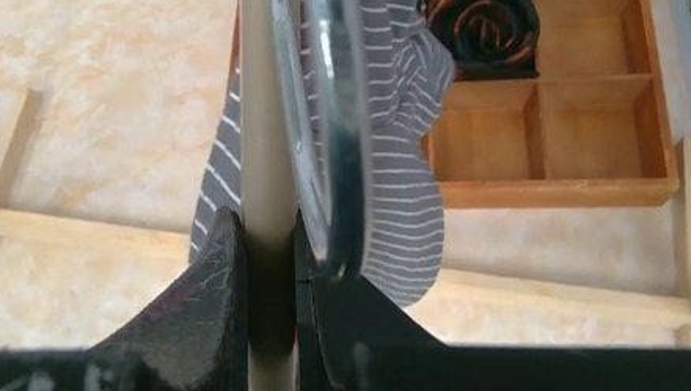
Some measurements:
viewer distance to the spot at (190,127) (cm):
62
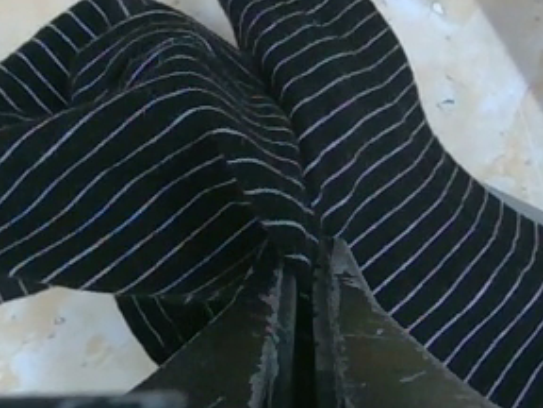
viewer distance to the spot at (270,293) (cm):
11
